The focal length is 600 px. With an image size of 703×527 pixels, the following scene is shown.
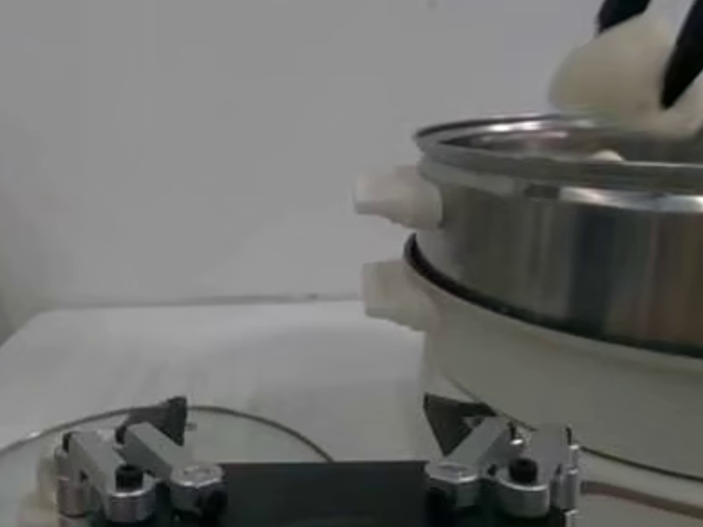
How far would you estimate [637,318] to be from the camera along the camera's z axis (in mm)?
250

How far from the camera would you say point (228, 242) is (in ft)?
2.223

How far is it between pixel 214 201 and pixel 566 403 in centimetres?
47.7

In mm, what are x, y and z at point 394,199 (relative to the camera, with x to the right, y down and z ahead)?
(22, -34, 320)

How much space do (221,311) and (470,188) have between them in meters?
0.441

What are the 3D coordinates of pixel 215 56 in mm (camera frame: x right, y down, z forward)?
(-144, -219, 617)

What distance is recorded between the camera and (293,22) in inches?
24.19

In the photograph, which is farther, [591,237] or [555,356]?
[555,356]

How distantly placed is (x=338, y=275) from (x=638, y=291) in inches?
18.62

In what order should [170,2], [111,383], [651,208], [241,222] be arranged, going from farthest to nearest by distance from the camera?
[241,222] → [170,2] → [111,383] → [651,208]

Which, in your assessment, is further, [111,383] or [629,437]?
[111,383]

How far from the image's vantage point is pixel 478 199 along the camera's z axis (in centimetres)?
29.0

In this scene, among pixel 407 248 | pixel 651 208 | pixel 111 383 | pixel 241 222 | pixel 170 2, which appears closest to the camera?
pixel 651 208

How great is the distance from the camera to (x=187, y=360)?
553 mm

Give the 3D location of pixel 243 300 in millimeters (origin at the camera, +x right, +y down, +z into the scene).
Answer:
(-130, 44, 696)

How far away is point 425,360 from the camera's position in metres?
0.373

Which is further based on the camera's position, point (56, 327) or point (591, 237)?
point (56, 327)

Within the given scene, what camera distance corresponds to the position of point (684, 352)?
0.795 feet

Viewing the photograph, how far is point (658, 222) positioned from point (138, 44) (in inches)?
21.49

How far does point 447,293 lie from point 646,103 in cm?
13.4

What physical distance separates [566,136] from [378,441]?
0.265 meters

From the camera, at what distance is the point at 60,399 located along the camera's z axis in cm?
48.0

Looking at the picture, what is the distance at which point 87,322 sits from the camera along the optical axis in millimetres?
633
